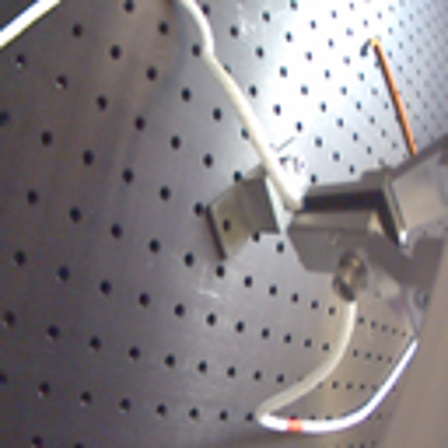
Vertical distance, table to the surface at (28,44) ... 0.000 m.
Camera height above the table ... 0.199 m.
